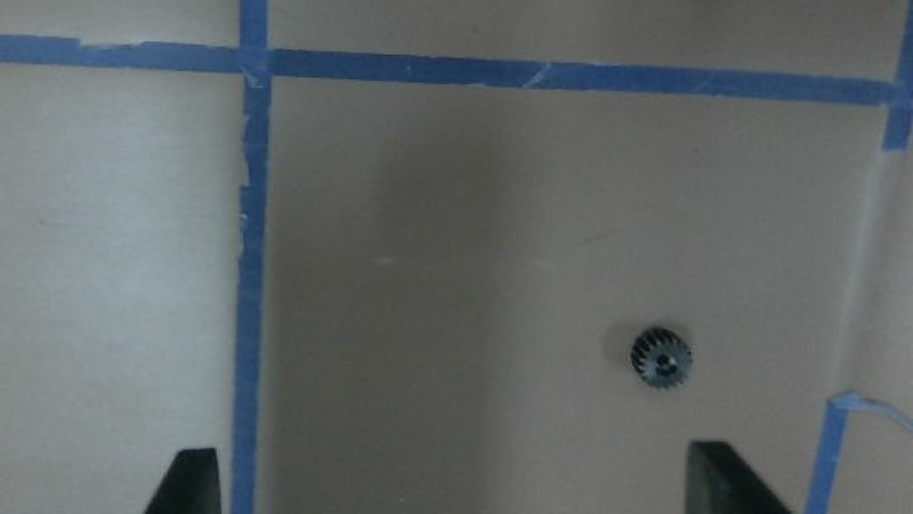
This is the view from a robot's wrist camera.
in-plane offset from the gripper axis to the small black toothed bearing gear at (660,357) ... right 4 in / down 1 in
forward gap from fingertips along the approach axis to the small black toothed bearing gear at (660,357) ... 6 in
